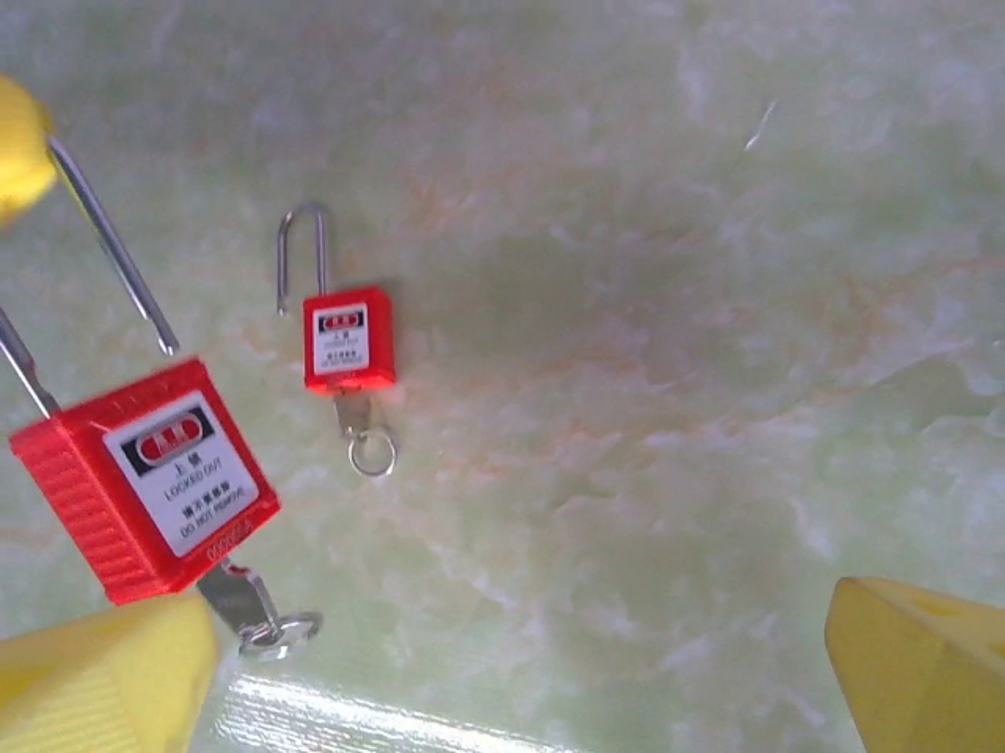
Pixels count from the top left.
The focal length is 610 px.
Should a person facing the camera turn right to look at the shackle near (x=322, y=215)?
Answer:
yes
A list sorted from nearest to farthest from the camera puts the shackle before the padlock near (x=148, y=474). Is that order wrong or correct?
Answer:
wrong
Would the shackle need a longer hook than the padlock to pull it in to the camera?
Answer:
yes
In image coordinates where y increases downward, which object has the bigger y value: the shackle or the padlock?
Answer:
the padlock
